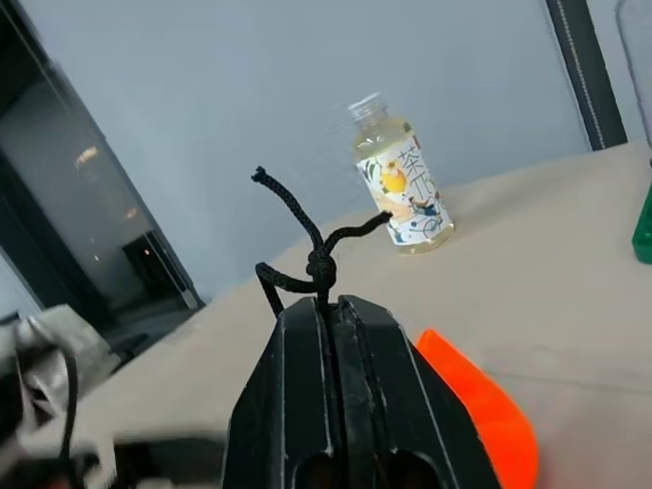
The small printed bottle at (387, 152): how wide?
approx. 62 mm
